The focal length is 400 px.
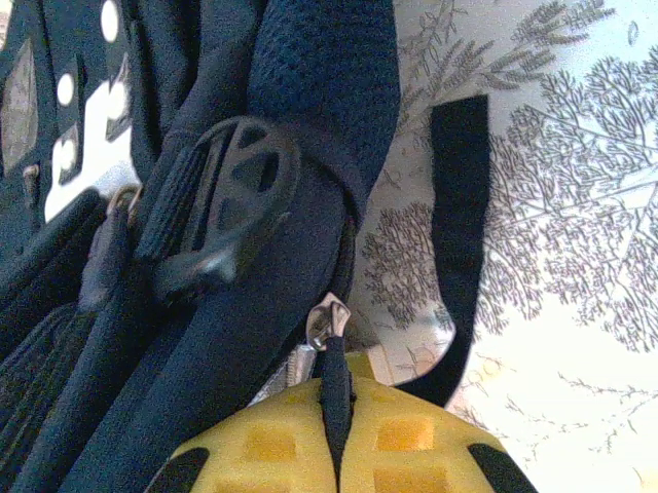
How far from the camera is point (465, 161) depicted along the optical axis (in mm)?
176

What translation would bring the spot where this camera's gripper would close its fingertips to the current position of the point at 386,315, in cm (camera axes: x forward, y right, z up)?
(10.7, 2.6, 0.1)

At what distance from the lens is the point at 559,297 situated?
0.156 meters

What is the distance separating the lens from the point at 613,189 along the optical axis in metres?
0.146

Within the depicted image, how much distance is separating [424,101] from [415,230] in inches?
2.38

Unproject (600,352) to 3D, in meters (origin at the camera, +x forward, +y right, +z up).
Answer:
(0.149, 0.101, -0.040)

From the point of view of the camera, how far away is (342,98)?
0.121 meters

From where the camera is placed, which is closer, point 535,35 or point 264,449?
point 264,449

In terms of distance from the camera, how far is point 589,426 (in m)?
0.151

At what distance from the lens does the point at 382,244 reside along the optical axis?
0.657 feet

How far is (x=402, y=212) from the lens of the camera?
19.4 centimetres

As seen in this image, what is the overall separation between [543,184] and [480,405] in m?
0.097

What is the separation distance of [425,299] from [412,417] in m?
0.121

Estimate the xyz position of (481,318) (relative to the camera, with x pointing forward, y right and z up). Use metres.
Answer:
(0.173, 0.065, -0.032)

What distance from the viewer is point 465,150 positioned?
0.578ft

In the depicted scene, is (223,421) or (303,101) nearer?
(223,421)

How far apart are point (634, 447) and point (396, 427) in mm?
128

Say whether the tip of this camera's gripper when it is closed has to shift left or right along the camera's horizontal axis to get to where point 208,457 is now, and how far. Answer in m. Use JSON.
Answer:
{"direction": "left", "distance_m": 0.020}

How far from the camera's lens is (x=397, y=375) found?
19.7 cm

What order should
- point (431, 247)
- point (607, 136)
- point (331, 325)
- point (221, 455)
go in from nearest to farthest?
1. point (221, 455)
2. point (331, 325)
3. point (607, 136)
4. point (431, 247)

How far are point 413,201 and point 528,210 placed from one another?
0.050 metres

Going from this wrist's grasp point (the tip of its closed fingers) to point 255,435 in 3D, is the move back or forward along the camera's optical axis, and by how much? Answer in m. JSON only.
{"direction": "back", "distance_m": 0.023}

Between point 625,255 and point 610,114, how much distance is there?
52 mm

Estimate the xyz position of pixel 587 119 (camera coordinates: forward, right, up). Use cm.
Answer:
(15.0, 9.7, 4.8)

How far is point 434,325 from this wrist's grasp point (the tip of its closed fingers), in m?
0.104

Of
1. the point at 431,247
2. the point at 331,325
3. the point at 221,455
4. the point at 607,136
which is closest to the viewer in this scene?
the point at 221,455

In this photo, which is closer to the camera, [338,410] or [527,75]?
[338,410]
